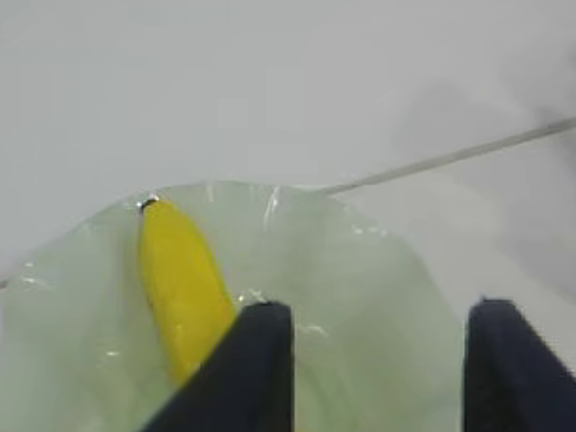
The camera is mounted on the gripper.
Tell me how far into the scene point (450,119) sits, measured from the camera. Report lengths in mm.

approx. 652 millimetres

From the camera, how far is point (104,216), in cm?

approx. 47.8 centimetres

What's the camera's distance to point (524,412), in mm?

approx. 89 millimetres

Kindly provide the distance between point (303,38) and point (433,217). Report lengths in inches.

approx. 7.7 inches

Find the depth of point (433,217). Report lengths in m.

approx. 0.581 metres

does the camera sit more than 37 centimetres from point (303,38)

yes

